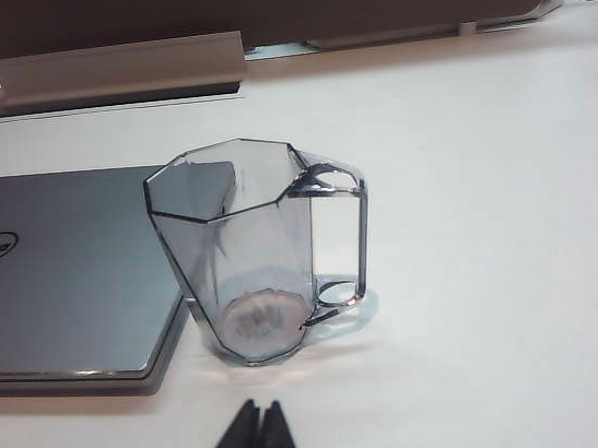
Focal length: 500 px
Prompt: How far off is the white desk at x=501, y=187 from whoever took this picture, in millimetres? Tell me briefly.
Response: The depth of the white desk at x=501, y=187 is 388mm.

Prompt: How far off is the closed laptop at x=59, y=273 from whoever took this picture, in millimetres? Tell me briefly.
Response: The depth of the closed laptop at x=59, y=273 is 338mm.

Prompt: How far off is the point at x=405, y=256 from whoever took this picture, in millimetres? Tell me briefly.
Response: The depth of the point at x=405, y=256 is 337mm.

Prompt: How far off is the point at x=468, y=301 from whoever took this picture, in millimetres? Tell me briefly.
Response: The depth of the point at x=468, y=301 is 295mm.

